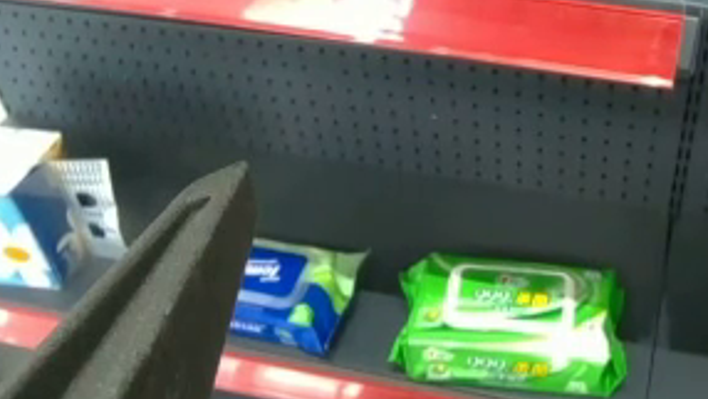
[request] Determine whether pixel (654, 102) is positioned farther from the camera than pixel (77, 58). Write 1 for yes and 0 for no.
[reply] 0
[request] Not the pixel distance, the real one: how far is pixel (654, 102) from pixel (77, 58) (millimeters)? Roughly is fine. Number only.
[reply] 555
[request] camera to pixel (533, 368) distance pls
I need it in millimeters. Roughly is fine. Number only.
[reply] 687
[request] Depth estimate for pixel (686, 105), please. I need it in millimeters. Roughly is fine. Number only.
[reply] 654
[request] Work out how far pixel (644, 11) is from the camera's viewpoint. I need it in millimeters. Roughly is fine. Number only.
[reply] 428
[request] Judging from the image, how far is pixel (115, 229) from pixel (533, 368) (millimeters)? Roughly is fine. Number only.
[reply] 425
